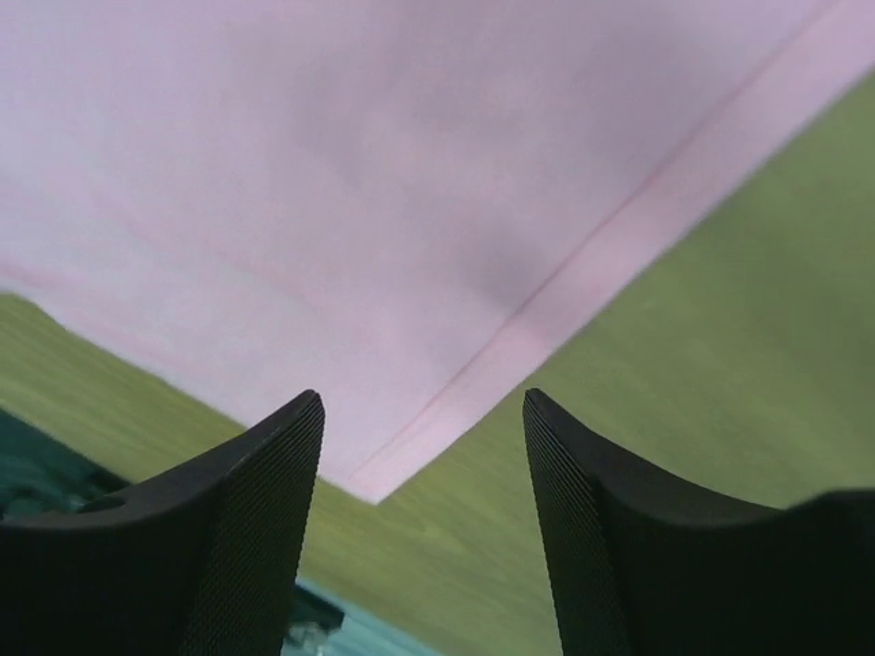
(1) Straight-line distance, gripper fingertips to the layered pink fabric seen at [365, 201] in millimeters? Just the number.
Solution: 82
